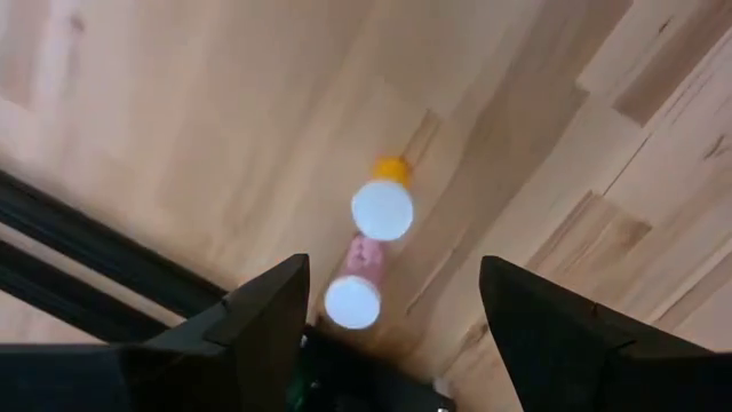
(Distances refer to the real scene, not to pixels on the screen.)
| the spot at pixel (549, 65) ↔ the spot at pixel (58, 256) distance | 33 cm |
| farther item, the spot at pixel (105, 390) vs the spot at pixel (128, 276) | the spot at pixel (128, 276) |
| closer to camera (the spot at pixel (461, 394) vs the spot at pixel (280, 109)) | the spot at pixel (280, 109) |
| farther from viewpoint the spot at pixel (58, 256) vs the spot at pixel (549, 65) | the spot at pixel (58, 256) |
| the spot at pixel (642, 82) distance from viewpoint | 19 cm |
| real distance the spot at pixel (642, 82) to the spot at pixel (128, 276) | 33 cm |
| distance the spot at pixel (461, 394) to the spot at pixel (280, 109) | 24 cm |
